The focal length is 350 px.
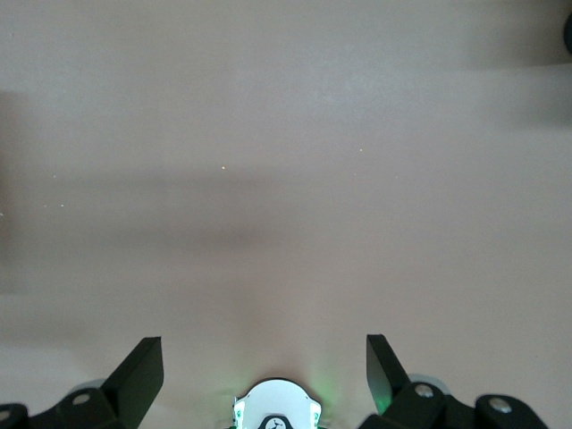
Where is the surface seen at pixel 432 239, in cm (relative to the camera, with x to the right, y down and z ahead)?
(27.1, 4.4, 64.9)

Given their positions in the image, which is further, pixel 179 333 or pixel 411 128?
pixel 179 333

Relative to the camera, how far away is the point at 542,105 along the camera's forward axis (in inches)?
22.88

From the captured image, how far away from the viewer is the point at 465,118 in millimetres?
590

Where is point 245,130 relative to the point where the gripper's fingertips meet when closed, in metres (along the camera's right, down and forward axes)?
(-0.064, -0.208, 0.440)

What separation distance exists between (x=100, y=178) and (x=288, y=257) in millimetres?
377

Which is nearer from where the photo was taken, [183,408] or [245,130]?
[245,130]

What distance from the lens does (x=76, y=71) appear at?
582 millimetres

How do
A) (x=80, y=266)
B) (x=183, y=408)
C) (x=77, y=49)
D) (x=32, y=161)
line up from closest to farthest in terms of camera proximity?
(x=77, y=49)
(x=32, y=161)
(x=80, y=266)
(x=183, y=408)

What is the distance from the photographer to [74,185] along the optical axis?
0.636 meters

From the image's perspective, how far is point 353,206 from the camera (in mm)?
635

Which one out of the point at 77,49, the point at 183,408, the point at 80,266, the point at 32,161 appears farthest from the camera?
the point at 183,408

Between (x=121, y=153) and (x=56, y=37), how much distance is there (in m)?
0.209

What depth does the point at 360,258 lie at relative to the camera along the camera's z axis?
2.173ft

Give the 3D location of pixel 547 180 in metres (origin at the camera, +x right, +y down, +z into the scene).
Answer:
(0.465, -0.063, 0.615)

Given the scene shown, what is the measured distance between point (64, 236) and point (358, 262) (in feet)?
1.869

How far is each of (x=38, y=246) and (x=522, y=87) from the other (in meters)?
0.927

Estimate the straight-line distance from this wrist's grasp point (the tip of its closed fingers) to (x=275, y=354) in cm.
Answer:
60.6

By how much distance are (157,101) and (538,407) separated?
0.995m

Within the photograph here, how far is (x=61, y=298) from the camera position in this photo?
69.9cm

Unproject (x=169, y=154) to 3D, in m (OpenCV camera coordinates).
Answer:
(-0.213, -0.110, 0.617)

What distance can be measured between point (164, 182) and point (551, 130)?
68.9 cm

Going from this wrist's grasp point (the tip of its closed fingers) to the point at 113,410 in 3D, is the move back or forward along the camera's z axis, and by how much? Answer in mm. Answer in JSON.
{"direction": "back", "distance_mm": 58}

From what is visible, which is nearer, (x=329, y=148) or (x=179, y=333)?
(x=329, y=148)

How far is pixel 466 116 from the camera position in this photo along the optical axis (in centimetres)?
58.9

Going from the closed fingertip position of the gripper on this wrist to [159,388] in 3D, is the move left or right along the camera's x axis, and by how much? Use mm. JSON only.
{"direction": "left", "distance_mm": 45}

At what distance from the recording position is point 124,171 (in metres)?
0.627
